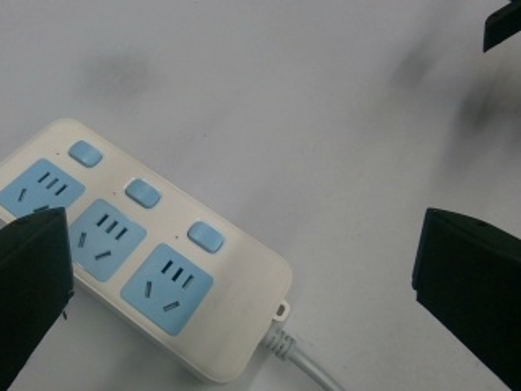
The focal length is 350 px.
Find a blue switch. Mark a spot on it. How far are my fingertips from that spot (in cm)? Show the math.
Where the fingertips would meet: at (240, 219), depth: about 11.4 cm
Blue switch: at (204, 233), depth: about 18.7 cm
Ahead = object depth - fingertip depth = 18.7 - 11.4 = 7.3 cm
Right of the fingertips: about -1.3 cm
Down from the fingertips: about 1.3 cm
Total distance = sqrt(ahead^2 + right^2 + down^2) = sqrt(7.3^2 + (-1.3)^2 + 1.3^2) = 7.5 cm
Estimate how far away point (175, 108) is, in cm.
26.6
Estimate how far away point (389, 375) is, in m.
0.19
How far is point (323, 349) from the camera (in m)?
0.20
